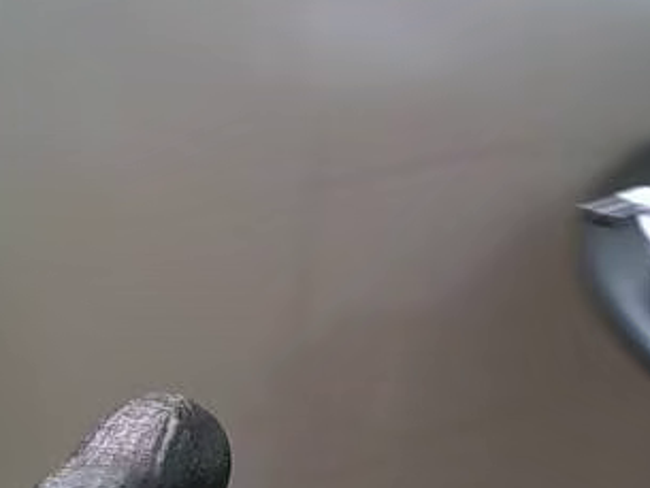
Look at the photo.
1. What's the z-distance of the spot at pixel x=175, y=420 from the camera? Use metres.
Roughly 0.090 metres.
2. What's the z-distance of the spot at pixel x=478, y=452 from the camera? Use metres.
Roughly 0.751 metres.
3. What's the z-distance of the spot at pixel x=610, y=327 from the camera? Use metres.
Roughly 0.408 metres.
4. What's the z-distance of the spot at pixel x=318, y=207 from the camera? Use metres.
Roughly 0.584 metres.
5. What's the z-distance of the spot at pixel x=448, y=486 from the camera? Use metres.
Roughly 0.751 metres.
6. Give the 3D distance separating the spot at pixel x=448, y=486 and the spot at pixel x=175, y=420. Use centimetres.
Around 70.2 centimetres.
